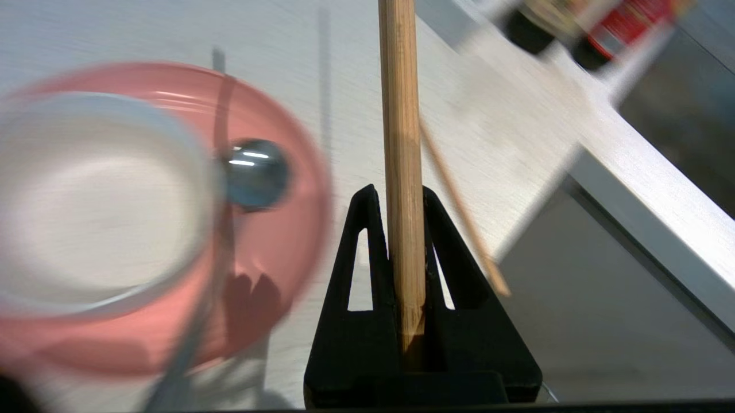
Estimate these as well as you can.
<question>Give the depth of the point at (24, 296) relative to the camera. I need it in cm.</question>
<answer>It's roughly 19.3 cm from the lens.</answer>
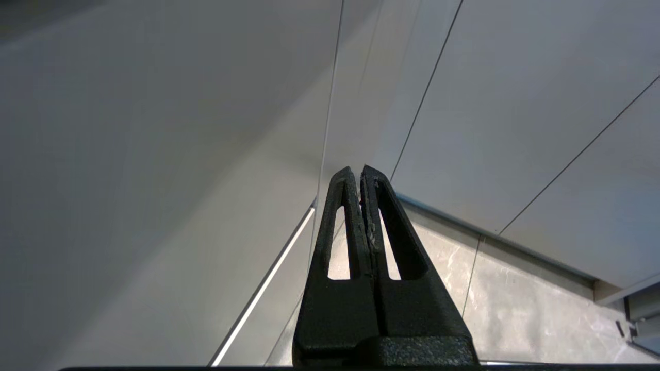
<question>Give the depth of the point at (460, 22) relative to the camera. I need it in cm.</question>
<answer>It's roughly 56.2 cm from the lens.</answer>
